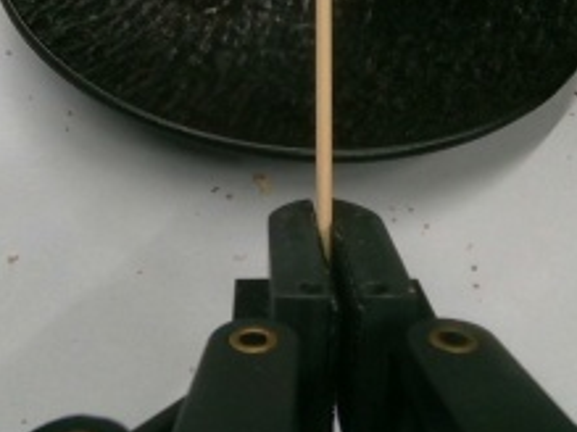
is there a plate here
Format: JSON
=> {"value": true}
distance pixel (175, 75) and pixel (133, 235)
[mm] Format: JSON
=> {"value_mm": 48}
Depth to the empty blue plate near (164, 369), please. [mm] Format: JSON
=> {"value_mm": null}
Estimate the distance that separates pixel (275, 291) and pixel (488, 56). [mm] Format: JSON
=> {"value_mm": 136}
